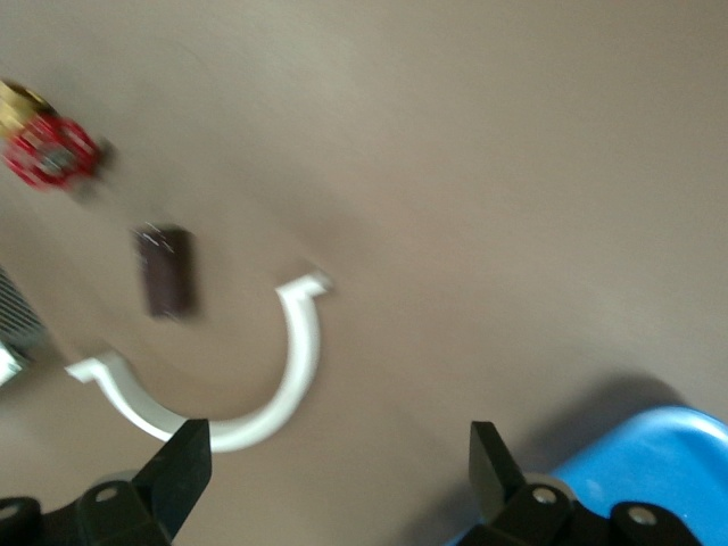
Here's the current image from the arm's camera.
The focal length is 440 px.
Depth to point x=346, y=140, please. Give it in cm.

28.6

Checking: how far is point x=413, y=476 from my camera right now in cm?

31.9

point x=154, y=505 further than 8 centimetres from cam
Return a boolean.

true

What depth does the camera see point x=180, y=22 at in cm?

28.8

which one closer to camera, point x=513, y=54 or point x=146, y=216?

point x=513, y=54

